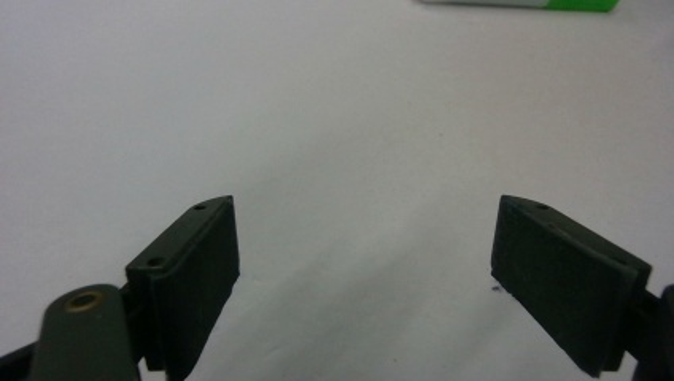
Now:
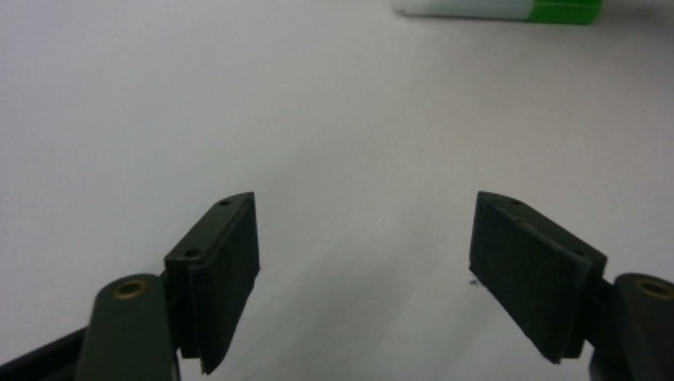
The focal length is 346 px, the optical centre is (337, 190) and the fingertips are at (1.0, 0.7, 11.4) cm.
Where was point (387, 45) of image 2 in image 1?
[404, 32]
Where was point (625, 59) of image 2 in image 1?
[646, 46]
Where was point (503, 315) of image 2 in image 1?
[532, 322]
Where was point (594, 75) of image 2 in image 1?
[613, 62]
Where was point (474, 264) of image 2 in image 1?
[497, 270]
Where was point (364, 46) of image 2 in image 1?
[382, 33]
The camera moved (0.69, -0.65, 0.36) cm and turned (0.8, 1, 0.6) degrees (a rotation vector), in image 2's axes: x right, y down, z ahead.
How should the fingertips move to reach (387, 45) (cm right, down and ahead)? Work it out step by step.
Match in image 1: (404, 32)
Lens distortion: small
Corrected for the turn = (404, 32) rotated by (-0.8, -1, -0.6) degrees = (396, 38)
Disparity in x = 396 - 387 = 9 px, too small to triangulate
Depth: about 20.9 cm
Right of the camera = (x - centre x) * depth / focal length = (387 - 337) * 20.9 / 346 = 3.0 cm
Down from the camera = (y - centre y) * depth / focal length = (45 - 190) * 20.9 / 346 = -8.8 cm
Offset = (right, down, depth) - fingertips = (3.0, -8.8, 20.9) - (1.0, 0.7, 11.4) = (2.0, -9.5, 9.5) cm
Is that point where the fingertips would close? no
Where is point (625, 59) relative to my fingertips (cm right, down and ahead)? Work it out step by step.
Match in image 1: (646, 46)
Lens distortion: small
Corrected for the turn = (646, 46) rotated by (-0.8, -1, -0.6) degrees = (632, 51)
Disparity in y = 51 - 59 = -8 px, too small to triangulate
Depth: about 20.0 cm
Right of the camera: about 16.8 cm
Down from the camera: about -7.7 cm
Offset = (right, down, depth) - fingertips = (16.8, -7.7, 20.0) - (1.0, 0.7, 11.4) = (15.8, -8.4, 8.6) cm
Is that point where the fingertips would close? no
